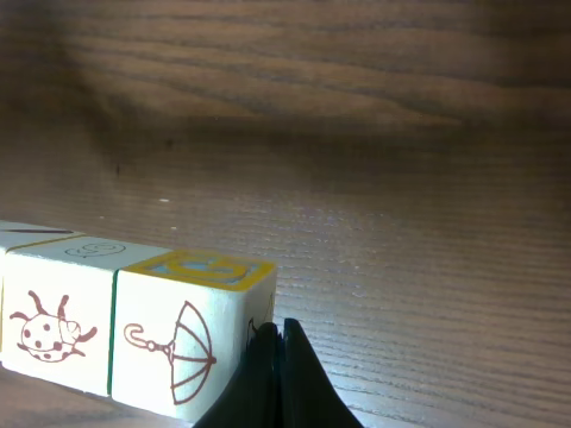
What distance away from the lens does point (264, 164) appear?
0.216 m

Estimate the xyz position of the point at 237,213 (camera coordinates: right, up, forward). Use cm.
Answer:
(-2.7, 0.0, 21.7)

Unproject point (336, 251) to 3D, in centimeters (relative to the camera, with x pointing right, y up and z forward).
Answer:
(2.6, -2.0, 20.5)

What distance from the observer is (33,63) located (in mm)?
252

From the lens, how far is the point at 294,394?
6.3 cm

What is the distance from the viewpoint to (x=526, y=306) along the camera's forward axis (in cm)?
18.7

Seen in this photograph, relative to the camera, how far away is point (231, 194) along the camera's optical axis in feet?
0.718

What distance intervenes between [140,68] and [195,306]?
0.666 feet

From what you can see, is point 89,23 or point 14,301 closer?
point 14,301

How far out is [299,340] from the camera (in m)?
0.083

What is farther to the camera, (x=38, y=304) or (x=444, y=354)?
(x=444, y=354)

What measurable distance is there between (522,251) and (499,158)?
46mm

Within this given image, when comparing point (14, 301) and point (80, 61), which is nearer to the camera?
point (14, 301)

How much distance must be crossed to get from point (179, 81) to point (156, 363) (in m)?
0.189

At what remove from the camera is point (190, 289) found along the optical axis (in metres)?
0.082

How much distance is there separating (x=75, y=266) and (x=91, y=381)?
27 millimetres

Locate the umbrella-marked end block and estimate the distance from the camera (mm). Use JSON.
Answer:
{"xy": [182, 339], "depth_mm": 81}

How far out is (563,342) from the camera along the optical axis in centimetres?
18.3
